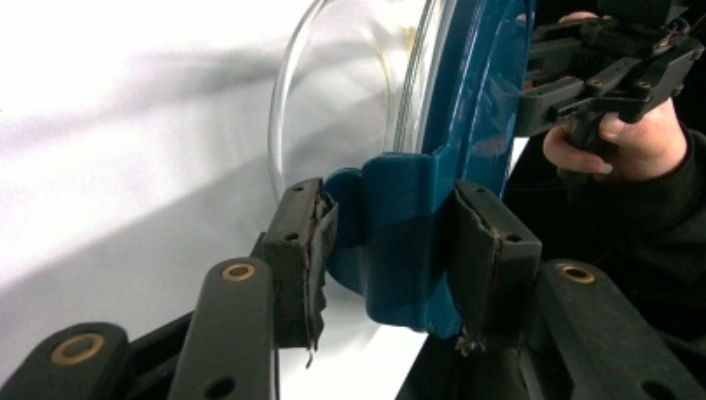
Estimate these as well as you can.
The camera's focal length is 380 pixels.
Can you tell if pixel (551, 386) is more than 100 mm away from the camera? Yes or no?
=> no
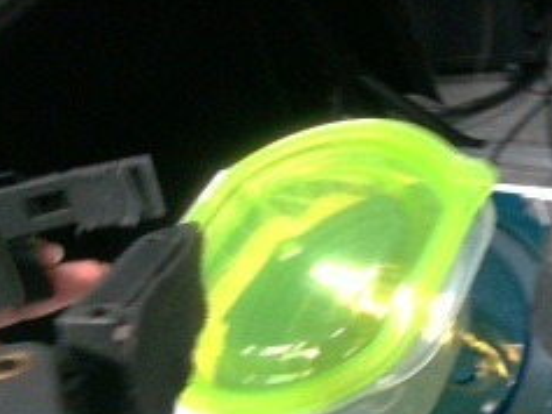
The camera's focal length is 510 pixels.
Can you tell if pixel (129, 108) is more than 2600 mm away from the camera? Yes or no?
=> no
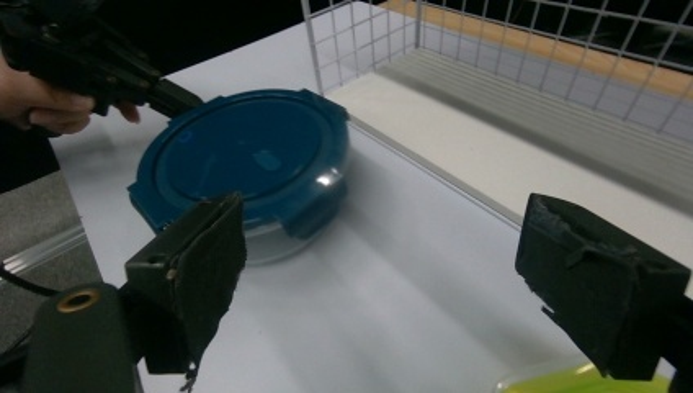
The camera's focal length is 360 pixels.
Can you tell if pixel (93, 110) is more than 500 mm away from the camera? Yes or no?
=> no
